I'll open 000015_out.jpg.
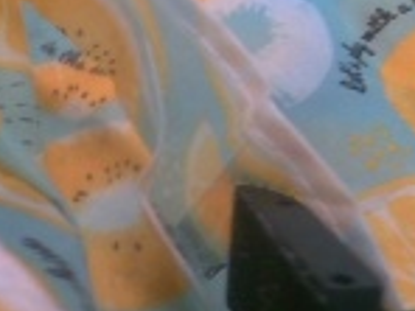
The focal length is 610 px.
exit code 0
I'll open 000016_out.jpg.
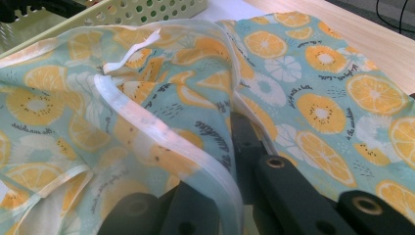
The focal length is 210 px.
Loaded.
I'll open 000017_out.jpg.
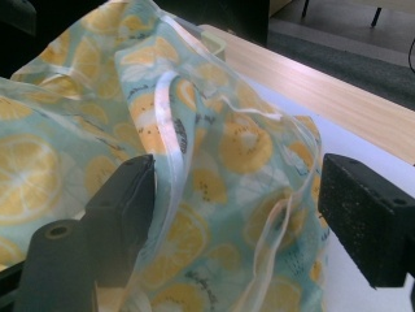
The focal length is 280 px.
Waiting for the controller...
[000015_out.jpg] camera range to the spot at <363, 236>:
10.6 centimetres
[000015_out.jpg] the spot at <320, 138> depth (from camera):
12.9 centimetres
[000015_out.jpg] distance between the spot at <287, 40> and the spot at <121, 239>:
7.3 centimetres
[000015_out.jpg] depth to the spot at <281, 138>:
11.0 centimetres
